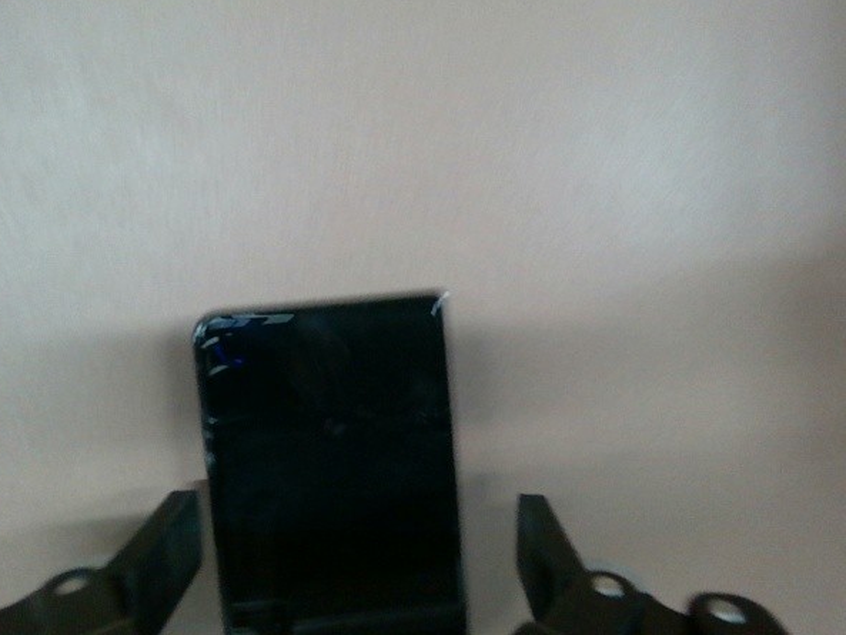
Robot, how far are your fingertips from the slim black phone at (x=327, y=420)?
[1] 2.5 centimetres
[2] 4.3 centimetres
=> [2] 4.3 centimetres
